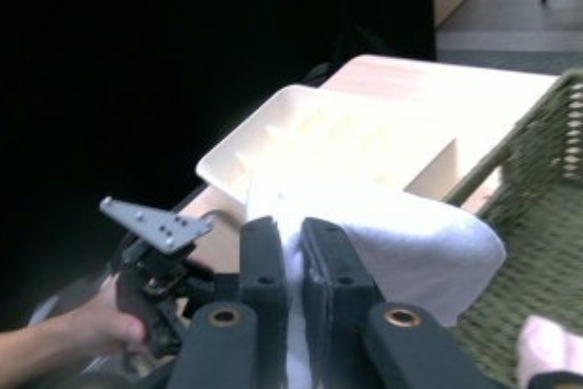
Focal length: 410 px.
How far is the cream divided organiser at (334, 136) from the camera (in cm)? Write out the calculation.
Real size ≈ 32.2 cm
Opposite edges: (201, 159), (451, 133)
Apparent size = √((451 − 201)² + (159 − 133)²) = 251 px
Depth = focal length × real size ÷ apparent size = 410 × 32.2 ÷ 251 = 52.6 cm
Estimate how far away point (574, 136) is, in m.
0.36
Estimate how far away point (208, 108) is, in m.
1.49
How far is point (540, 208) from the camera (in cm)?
38.3
